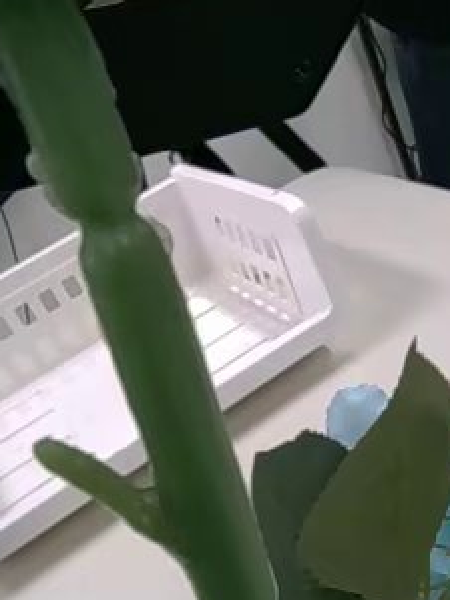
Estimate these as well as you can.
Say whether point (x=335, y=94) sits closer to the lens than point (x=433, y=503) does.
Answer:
Nope
